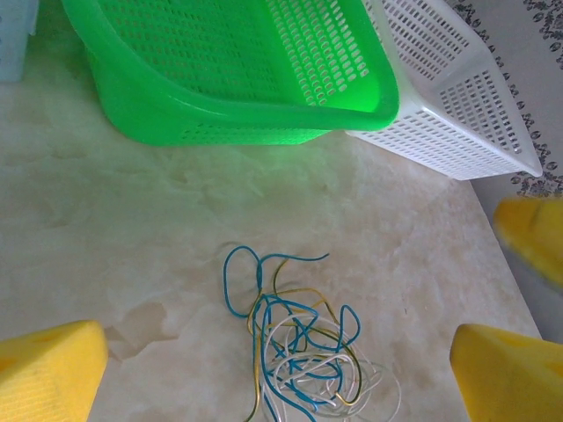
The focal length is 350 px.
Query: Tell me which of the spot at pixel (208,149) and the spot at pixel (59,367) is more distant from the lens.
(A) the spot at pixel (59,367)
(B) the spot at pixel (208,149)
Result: (B)
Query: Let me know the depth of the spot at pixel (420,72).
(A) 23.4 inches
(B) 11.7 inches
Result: (A)
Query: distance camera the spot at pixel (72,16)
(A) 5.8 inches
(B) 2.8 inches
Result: (A)
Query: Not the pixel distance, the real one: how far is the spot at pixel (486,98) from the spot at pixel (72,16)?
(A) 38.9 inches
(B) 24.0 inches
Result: (B)
